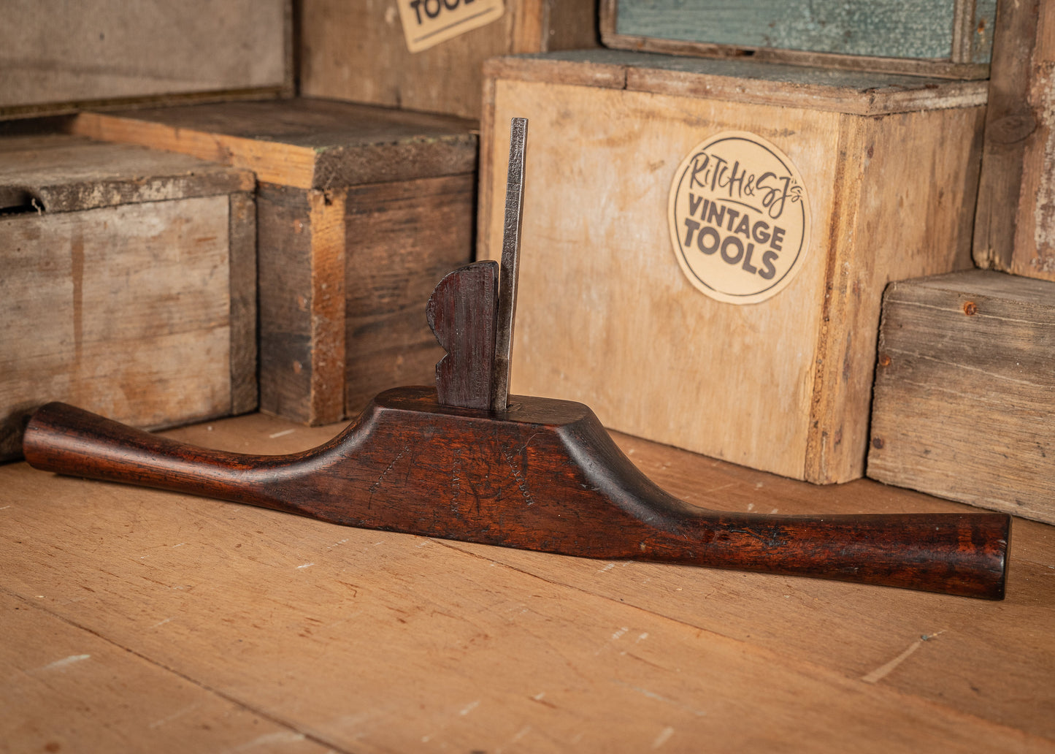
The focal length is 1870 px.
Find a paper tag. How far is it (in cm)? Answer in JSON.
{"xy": [737, 218], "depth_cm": 84.9}
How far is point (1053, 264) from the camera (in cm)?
85.3
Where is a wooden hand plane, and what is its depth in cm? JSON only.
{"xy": [518, 466], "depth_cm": 73.3}
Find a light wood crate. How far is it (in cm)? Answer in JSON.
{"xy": [638, 279], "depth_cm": 88.5}
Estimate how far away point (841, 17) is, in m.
0.899
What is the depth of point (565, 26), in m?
0.981
